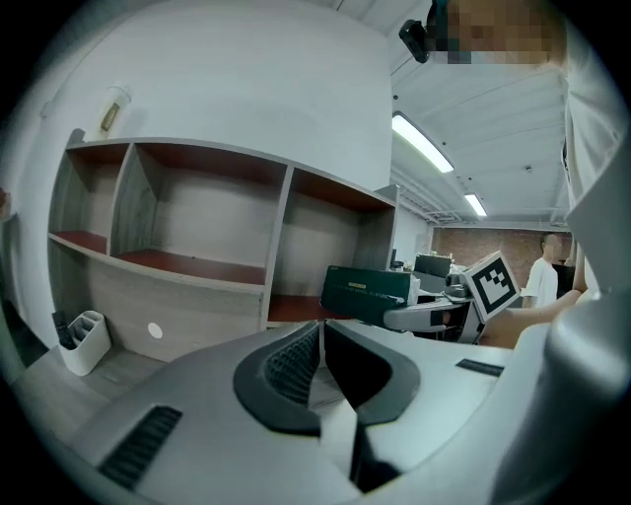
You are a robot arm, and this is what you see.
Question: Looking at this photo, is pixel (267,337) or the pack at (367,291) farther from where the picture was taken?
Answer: The pack at (367,291) lies farther out.

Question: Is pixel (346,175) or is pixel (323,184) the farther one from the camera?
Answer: pixel (346,175)

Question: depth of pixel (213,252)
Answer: Its depth is about 30.9 centimeters.

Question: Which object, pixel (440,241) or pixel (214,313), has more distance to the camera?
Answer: Pixel (440,241) sits farther back.

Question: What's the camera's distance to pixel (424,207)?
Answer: Roughly 374.1 centimeters from the viewpoint.

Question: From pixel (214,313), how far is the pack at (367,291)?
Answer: I'd say 36.5 centimeters.

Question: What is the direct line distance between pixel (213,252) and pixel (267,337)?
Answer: I'd say 32.1 centimeters.

